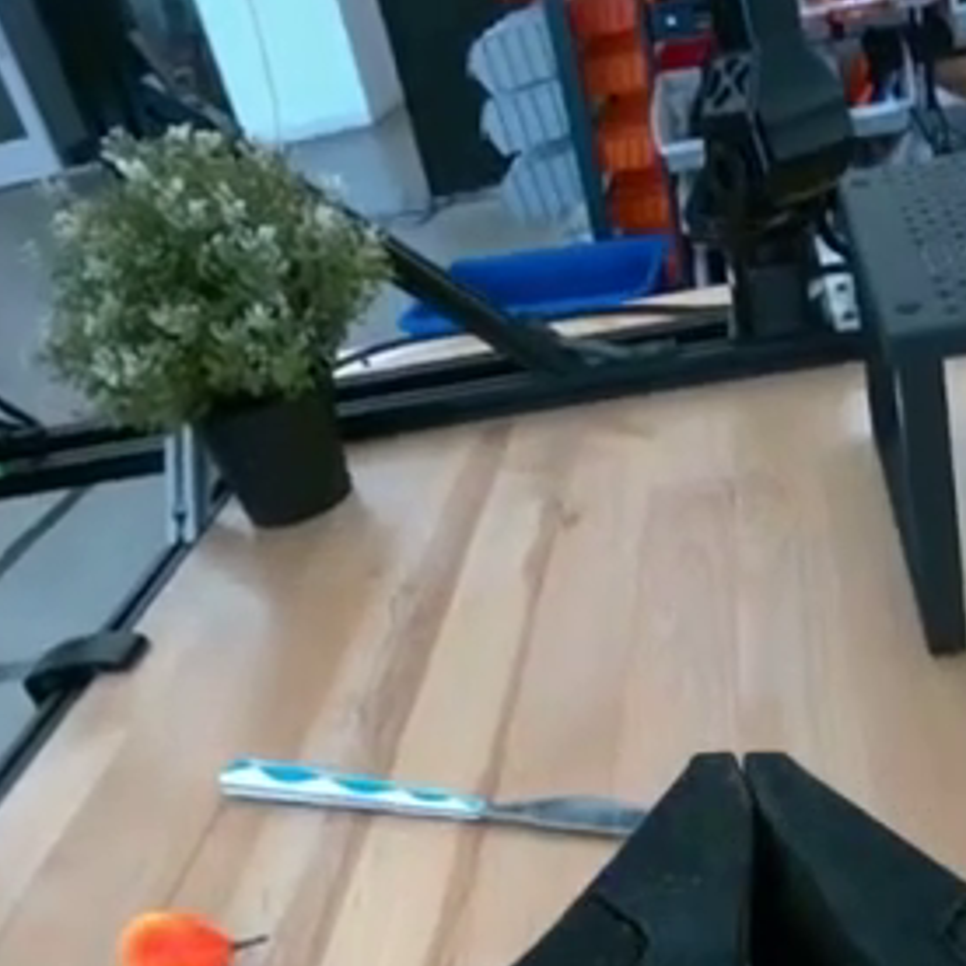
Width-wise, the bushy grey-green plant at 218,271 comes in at 16 cm.
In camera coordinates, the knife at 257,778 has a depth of 45 cm.
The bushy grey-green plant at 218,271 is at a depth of 56 cm.
